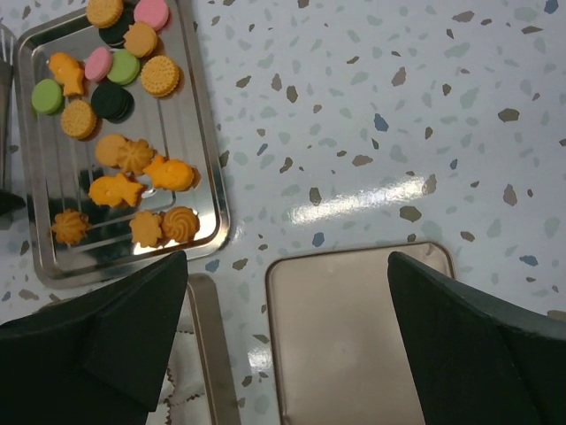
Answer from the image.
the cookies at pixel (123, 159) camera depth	0.403 m
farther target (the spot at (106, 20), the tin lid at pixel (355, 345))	the spot at (106, 20)
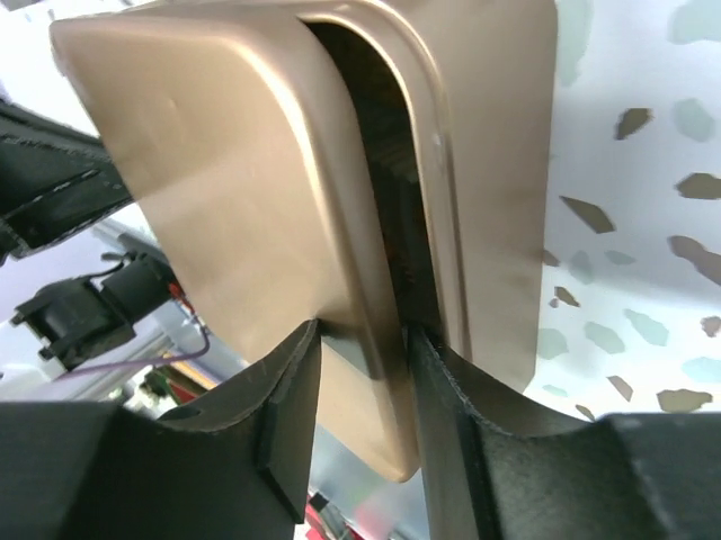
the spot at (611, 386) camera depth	0.174 m
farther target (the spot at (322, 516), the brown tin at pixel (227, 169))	the spot at (322, 516)
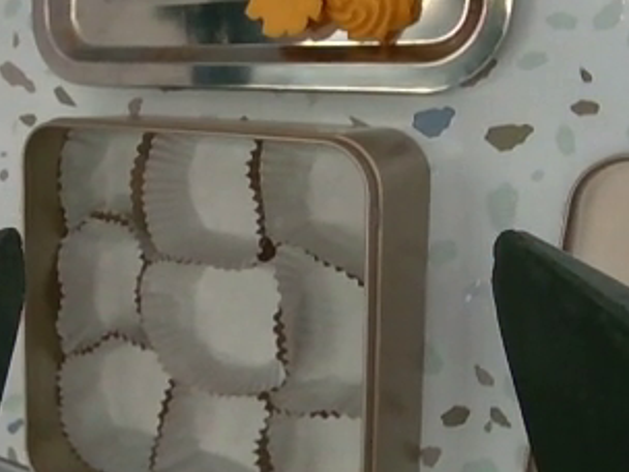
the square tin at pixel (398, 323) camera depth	0.333 m
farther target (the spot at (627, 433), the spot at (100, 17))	the spot at (100, 17)
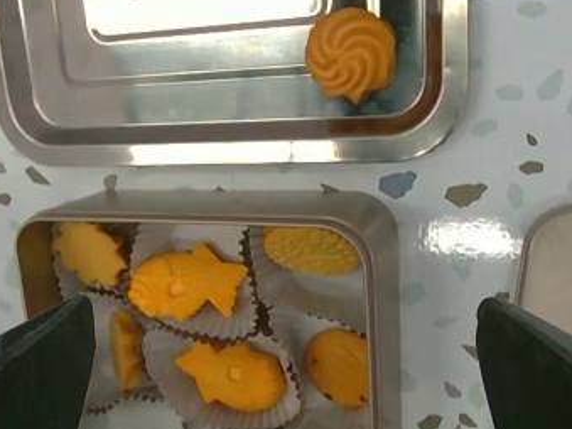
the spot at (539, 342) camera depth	0.113 m
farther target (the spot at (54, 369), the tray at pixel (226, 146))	the tray at pixel (226, 146)
